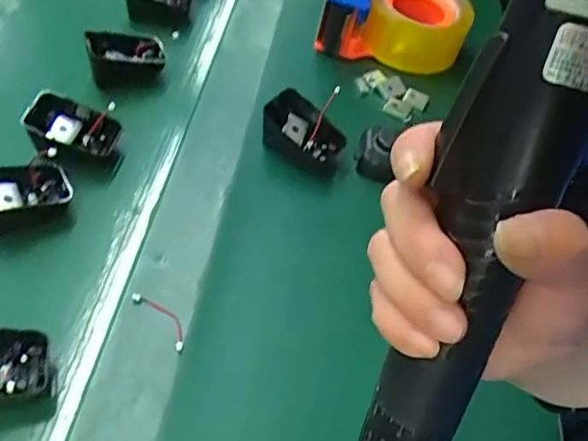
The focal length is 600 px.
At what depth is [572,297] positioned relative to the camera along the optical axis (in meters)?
0.197

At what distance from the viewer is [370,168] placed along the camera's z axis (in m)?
0.494

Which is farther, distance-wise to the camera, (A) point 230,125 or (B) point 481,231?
(A) point 230,125

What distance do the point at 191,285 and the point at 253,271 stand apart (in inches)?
1.76

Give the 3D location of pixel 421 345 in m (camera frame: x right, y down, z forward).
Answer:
(0.044, 0.043, 0.203)

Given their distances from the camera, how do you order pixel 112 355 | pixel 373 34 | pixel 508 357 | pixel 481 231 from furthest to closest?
pixel 373 34 → pixel 112 355 → pixel 508 357 → pixel 481 231

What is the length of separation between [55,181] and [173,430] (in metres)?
0.215

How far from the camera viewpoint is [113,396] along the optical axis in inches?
14.41

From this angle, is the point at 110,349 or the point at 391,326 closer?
the point at 391,326

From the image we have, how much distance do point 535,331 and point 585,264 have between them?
42 millimetres

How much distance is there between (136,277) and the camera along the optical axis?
16.05 inches

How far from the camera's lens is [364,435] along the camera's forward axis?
24.2 centimetres

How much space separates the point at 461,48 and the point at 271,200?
0.811 ft

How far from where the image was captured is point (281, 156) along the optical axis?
491 mm

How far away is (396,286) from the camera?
207 mm

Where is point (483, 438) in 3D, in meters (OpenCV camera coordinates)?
(0.099, 0.114, 0.312)

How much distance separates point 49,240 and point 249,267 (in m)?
0.148

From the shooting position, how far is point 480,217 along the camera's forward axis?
19.0 centimetres

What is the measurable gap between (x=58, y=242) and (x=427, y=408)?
318 mm

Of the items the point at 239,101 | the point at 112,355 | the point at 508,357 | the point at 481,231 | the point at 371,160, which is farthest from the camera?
the point at 239,101

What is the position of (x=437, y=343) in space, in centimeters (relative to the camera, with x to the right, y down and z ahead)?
(4.8, 4.2, 20.1)

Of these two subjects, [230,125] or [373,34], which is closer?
[230,125]

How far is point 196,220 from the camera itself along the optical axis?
44.9 centimetres
